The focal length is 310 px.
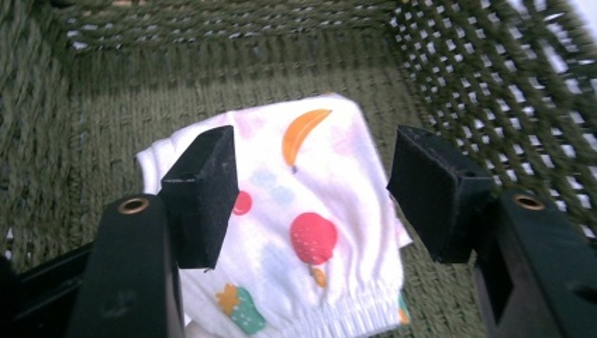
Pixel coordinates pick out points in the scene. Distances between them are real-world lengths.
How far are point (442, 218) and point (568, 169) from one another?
110mm

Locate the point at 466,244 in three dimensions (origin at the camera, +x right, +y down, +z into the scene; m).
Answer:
(0.046, 0.021, 0.083)

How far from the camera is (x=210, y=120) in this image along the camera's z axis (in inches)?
7.20

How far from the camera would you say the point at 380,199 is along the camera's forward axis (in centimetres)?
18.2

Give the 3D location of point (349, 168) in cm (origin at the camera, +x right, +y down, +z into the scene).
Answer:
(3.1, -0.1, 18.9)

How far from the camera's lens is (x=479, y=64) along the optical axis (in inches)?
7.24

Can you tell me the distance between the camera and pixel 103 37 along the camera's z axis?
0.691 feet

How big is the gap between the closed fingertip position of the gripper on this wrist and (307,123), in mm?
93

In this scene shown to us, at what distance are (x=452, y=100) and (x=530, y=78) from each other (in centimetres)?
5.6

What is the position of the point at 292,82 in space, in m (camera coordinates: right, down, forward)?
(-0.005, -0.067, 0.237)

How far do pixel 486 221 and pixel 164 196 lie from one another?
8.3cm

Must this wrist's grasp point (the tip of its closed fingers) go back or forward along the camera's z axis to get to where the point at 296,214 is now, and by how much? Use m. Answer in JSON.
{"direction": "forward", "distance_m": 0.071}

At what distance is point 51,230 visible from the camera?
15.4 cm

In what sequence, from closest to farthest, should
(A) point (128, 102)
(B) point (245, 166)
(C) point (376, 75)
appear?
(B) point (245, 166)
(A) point (128, 102)
(C) point (376, 75)

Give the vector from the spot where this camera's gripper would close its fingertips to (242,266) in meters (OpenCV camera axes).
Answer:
(-0.035, 0.057, 0.055)

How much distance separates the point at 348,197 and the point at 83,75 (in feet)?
0.665

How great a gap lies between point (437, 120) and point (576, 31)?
0.329 feet

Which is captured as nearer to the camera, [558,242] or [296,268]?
[558,242]

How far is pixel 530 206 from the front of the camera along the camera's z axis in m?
0.074

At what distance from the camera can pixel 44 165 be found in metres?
0.159

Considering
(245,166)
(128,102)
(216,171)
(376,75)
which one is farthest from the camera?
(376,75)

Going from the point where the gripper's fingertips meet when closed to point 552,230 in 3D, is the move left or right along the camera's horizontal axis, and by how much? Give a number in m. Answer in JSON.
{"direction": "right", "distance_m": 0.050}

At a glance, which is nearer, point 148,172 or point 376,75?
point 148,172

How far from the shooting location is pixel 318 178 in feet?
0.620

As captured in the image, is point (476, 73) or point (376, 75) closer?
point (476, 73)

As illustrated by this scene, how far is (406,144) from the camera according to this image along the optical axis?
104 millimetres

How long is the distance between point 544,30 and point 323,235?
5.94 inches
